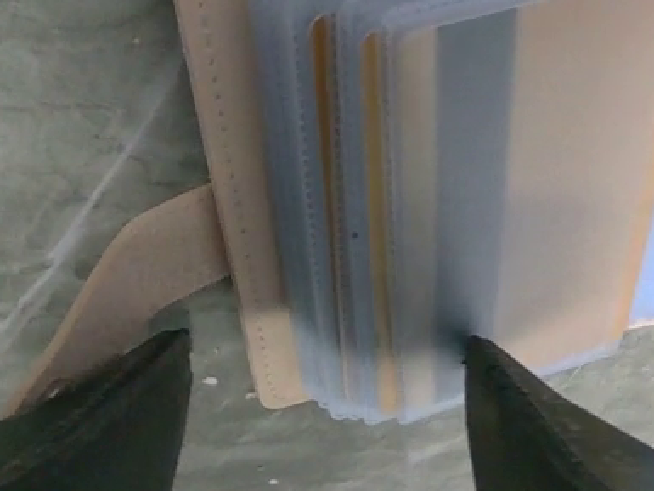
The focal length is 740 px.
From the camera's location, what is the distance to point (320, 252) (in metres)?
0.129

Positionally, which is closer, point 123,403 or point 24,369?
point 123,403

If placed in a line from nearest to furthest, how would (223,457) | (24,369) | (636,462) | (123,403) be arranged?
(636,462) → (123,403) → (24,369) → (223,457)

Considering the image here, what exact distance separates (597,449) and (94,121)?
0.297ft

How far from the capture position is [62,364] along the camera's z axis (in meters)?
0.131

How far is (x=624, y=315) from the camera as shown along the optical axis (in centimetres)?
15.9

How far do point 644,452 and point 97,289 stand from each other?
0.094 metres

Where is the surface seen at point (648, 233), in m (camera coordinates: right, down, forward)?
(0.065, -0.002, 0.146)

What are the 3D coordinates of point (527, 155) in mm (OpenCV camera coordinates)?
(34, -15, 122)

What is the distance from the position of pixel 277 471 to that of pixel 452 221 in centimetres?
9.7

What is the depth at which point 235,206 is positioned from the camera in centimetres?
13.0

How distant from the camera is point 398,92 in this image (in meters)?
0.107

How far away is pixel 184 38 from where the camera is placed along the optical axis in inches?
4.39

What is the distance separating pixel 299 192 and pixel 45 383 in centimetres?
5.5

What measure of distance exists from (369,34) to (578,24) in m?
0.034

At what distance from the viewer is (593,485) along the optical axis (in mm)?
74

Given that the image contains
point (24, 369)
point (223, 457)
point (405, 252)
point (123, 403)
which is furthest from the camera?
point (223, 457)

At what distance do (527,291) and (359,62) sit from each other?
6.2 cm

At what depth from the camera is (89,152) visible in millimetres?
125

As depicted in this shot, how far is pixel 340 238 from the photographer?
126mm

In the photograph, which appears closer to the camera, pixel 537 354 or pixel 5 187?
pixel 5 187

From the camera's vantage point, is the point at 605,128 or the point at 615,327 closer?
the point at 605,128

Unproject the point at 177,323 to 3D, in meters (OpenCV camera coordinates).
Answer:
(-0.030, 0.016, 0.150)
